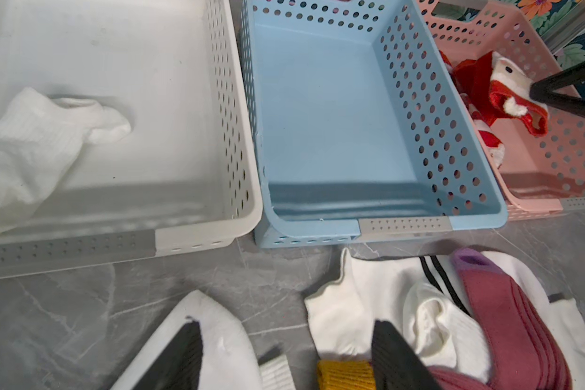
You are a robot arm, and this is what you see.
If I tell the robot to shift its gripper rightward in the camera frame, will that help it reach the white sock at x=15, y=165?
no
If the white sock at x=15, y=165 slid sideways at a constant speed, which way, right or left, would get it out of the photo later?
right
